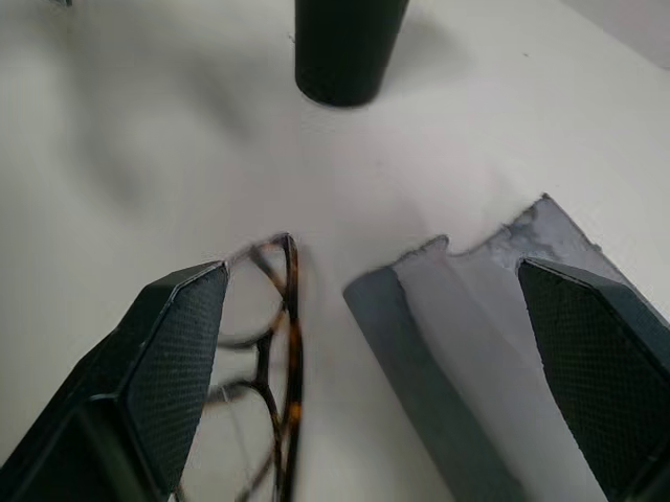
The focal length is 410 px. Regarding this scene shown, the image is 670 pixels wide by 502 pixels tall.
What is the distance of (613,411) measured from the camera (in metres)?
0.07

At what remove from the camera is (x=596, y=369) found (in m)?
0.07

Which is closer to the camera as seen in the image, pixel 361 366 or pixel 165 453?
pixel 165 453

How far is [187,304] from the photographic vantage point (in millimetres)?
77

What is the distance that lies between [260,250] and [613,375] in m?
0.16

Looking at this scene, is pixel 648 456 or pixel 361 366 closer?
pixel 648 456

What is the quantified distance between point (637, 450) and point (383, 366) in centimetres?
12.3

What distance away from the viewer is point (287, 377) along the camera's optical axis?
6.91 inches

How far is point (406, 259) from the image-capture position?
0.693 ft

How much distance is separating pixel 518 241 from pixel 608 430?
17.0cm

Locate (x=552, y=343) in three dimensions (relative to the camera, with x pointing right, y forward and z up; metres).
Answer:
(0.046, 0.086, -0.019)

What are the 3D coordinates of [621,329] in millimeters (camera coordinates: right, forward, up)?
(46, 65, -13)

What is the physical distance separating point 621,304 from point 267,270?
15.5cm

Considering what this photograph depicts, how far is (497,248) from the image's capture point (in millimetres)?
219

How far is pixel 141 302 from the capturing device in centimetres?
7.1

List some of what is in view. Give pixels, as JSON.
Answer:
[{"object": "glasses", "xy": [268, 345]}, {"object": "case", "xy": [471, 325]}]

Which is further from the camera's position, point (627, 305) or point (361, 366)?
point (361, 366)

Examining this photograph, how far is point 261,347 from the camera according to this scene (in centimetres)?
18.1
